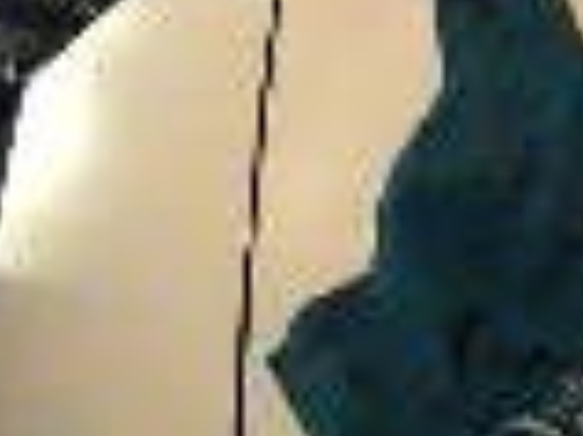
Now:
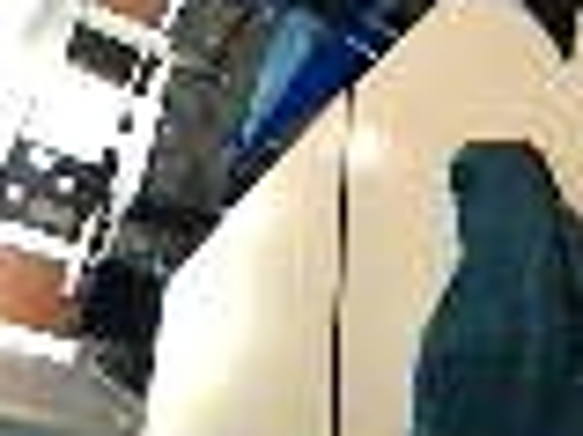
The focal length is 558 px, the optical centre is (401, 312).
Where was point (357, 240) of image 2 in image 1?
[286, 53]
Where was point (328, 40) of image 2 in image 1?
out of view
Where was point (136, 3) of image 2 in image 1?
out of view
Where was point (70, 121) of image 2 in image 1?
out of view
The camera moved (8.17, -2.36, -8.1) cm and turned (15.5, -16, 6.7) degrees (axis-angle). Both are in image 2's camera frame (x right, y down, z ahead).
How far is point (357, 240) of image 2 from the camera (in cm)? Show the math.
Same point in image 1: (286, 53)
Lens distortion: too large to triangulate
Depth by eye ≈ 70.6 cm
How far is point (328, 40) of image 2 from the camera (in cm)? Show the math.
Same point in image 1: out of view, so can't triangulate
Depth by eye ≈ 193.8 cm
